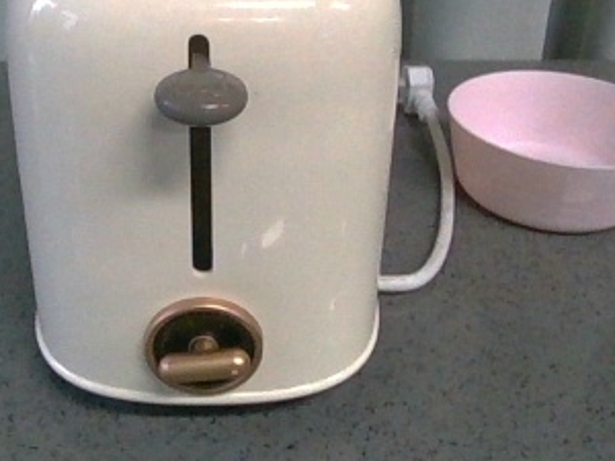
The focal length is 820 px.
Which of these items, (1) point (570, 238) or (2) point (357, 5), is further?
(1) point (570, 238)

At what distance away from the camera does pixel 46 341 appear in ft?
0.955

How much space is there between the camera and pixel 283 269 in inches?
10.37

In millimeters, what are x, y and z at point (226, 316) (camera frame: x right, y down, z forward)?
(-26, 27, 261)

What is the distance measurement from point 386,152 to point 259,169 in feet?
0.155

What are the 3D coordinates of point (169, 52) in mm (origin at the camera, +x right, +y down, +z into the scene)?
(-38, -49, 221)

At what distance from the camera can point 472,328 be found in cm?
35.9

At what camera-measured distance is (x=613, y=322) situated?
370 mm

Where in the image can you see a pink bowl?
(566, 148)

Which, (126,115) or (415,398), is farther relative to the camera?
(415,398)

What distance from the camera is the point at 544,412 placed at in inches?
12.59

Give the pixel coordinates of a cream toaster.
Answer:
(206, 136)

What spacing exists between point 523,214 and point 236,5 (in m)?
0.243

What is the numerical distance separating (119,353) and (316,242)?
0.251 ft

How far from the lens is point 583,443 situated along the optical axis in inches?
12.14

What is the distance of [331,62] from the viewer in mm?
233

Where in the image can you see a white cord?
(447,205)

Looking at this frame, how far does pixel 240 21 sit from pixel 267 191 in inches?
2.06

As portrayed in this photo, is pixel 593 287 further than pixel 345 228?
Yes

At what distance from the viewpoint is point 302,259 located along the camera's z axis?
263mm
